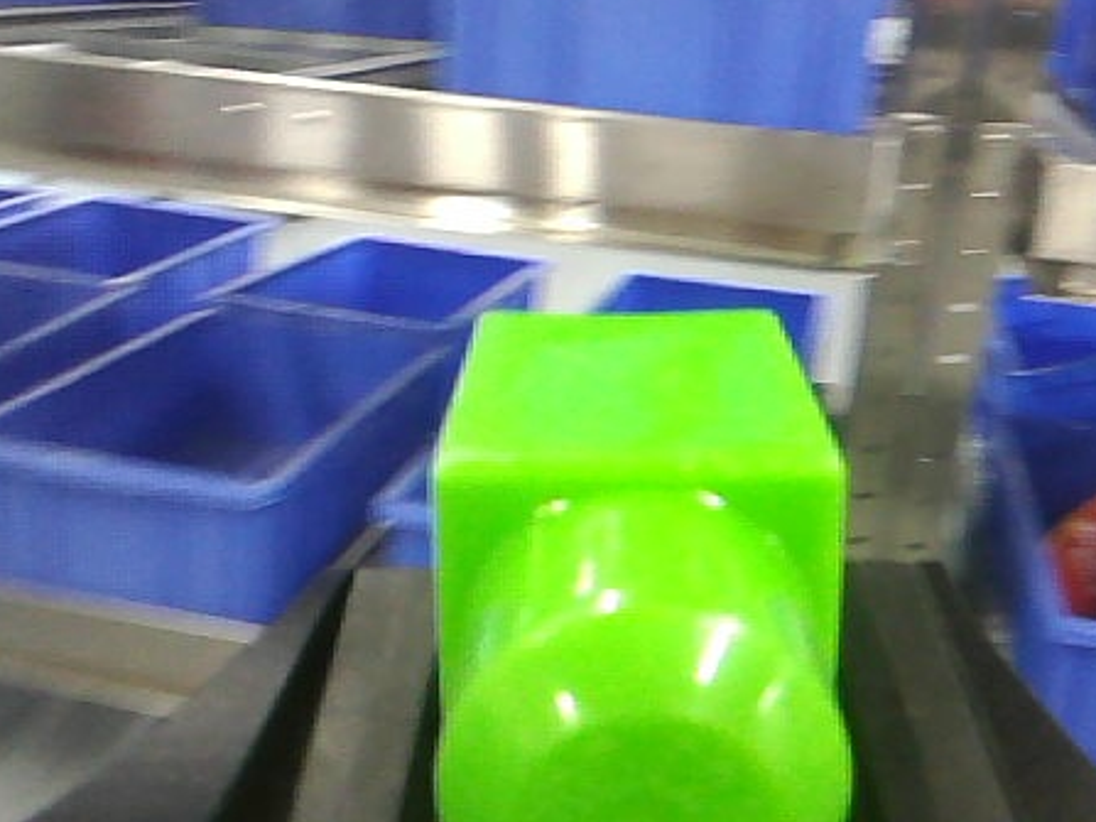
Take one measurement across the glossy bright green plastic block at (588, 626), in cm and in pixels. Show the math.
Real size ≈ 3.2 cm
Opposite edges: (438, 628), (840, 625)
Size in pixels = √((840 - 438)² + (628 - 625)²) = 402 px
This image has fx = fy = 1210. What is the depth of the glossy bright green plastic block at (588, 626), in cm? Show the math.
Depth = focal length · real size / size in pixels = 1210 · 3.2 / 402 = 9.6 cm
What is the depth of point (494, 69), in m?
0.985
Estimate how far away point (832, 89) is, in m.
0.935
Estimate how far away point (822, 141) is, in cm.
90.6
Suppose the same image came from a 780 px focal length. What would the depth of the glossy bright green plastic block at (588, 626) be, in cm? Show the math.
Depth = focal length · real size / size in pixels = 780 · 3.2 / 402 = 6.2 cm
